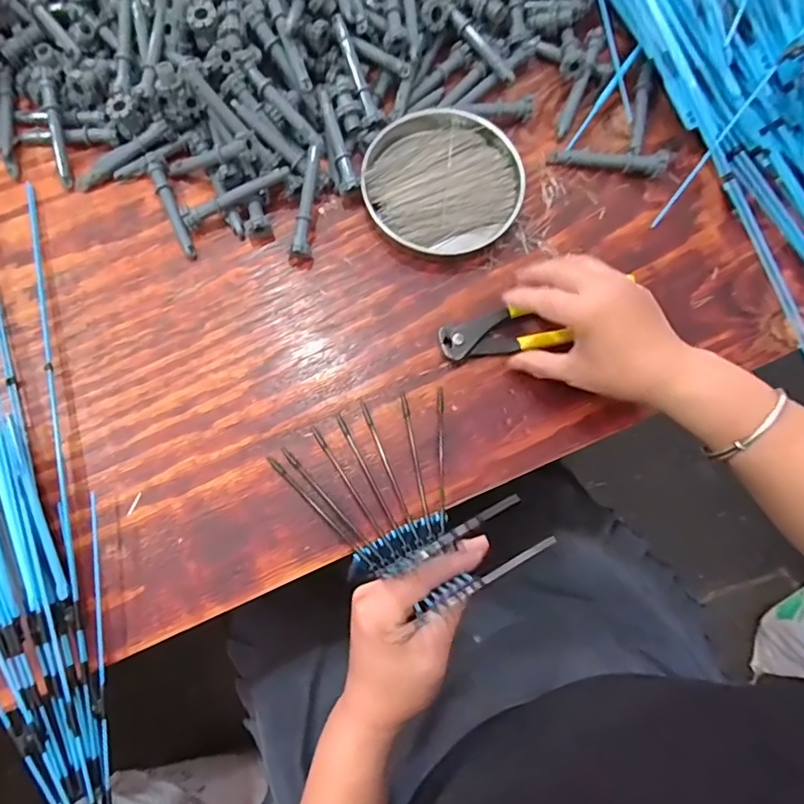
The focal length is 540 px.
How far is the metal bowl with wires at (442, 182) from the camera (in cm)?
46.4
